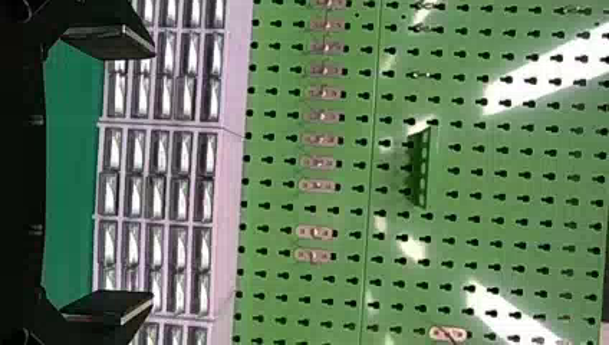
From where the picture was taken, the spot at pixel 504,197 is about 65 centimeters away.
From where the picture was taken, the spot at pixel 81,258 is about 52 centimeters away.
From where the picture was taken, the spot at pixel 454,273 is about 65 centimeters away.
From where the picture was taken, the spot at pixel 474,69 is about 65 centimeters away.
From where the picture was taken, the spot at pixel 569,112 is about 64 centimeters away.
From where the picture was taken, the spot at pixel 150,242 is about 53 centimeters away.
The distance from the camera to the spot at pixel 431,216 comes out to 66 centimeters.
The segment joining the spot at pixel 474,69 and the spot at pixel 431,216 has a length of 32 centimeters.
